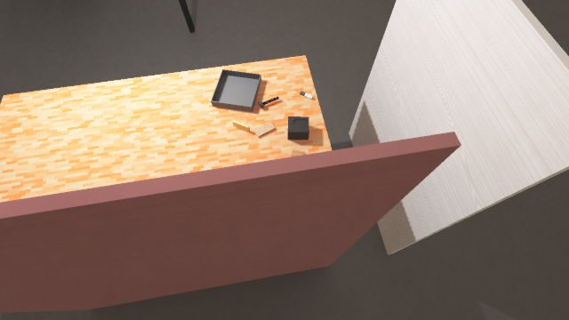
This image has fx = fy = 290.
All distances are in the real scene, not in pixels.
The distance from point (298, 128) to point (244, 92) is 28 cm.
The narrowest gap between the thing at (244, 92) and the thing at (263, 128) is 7 cm.
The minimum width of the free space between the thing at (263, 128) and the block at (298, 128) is 4 cm.
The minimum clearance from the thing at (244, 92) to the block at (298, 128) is 14 cm.
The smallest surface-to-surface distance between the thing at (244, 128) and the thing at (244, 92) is 6 cm.
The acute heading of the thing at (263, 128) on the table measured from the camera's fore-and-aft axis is 59 deg.
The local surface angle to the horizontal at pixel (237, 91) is 0 deg.
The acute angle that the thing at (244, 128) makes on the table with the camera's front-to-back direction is 64 deg.
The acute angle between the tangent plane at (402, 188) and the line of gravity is 0 deg.
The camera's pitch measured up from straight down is 27 deg.
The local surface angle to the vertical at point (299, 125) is 85 deg.
